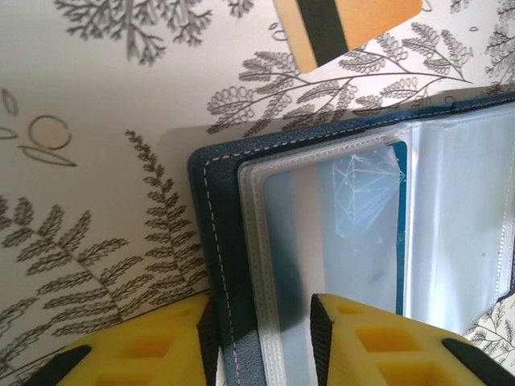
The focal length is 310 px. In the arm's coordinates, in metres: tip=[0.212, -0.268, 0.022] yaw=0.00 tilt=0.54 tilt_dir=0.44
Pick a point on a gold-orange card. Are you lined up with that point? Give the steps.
Gold-orange card: pixel (324, 30)
Where the gripper would land: (266, 308)
Gap right in the image ≈ 0.023 m
Gap up in the image ≈ 0.080 m
Image right, in the arm's axes = (cos(yaw), sin(yaw)) = (cos(0.00), sin(0.00)) = (1.000, 0.000)
Image up, in the arm's axes = (-sin(yaw), cos(yaw)) = (0.000, 1.000)
Move = gap right × image right + gap up × image up = 0.023 × (1.000, 0.000) + 0.080 × (0.000, 1.000) = (0.023, 0.080) m
New position = tip + move = (0.212, -0.268) + (0.023, 0.080) = (0.235, -0.188) m
Distance to move = √(0.023² + 0.080²) = 0.083 m
Lined up (within 0.02 m)? 0.083 ≥ 0.02, so no
